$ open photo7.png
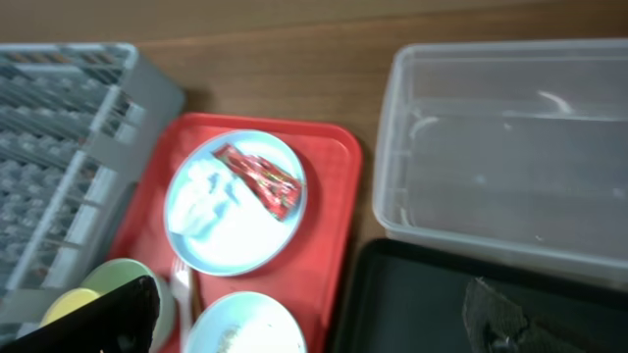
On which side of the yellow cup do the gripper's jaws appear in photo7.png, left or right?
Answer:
Right.
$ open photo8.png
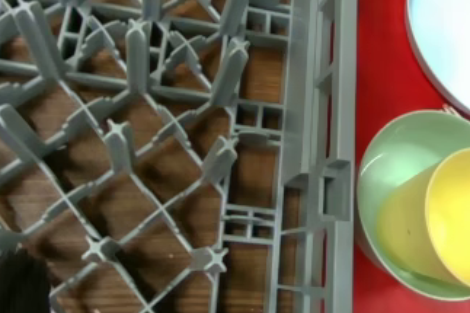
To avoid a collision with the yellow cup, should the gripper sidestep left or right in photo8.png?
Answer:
Left.
